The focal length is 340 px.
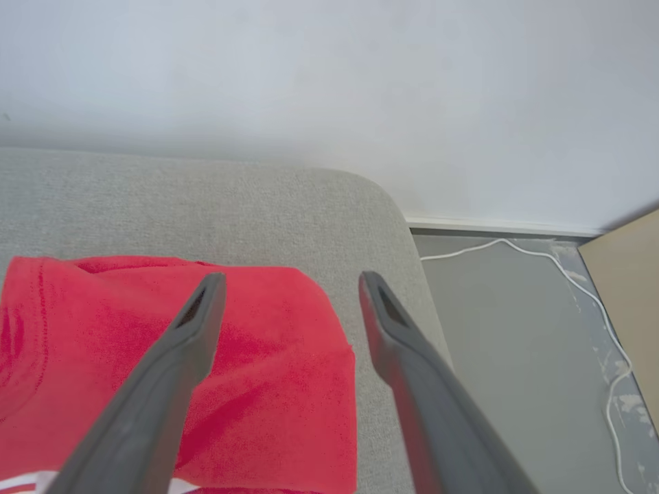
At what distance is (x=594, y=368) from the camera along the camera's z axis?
800 mm

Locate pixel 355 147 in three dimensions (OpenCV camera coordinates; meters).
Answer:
(0.035, -0.136, 0.468)

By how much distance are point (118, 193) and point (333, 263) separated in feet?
0.690

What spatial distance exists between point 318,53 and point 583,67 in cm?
30.3

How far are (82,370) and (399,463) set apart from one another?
0.783 ft

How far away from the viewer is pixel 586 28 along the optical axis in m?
0.350

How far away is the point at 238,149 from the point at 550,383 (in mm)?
785

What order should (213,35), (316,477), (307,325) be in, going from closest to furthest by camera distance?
(316,477), (307,325), (213,35)

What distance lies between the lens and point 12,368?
0.513ft

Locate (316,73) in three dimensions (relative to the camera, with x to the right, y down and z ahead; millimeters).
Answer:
(-14, -187, 362)

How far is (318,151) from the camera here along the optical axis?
18.41 inches

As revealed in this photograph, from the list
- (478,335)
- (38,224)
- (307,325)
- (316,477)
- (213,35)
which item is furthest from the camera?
(478,335)

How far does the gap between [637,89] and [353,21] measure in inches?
14.77

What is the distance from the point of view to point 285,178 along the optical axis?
1.233ft

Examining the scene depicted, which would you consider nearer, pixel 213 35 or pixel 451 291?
pixel 213 35

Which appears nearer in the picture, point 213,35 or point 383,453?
point 383,453

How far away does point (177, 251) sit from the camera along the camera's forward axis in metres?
0.279

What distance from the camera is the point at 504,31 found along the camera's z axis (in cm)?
34.5

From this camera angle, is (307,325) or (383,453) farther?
(383,453)

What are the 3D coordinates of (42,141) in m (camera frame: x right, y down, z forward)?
(-0.362, -0.134, 0.392)

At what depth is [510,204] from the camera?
2.129ft

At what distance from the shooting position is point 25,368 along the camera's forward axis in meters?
0.157

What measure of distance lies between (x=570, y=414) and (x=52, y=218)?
3.095 feet
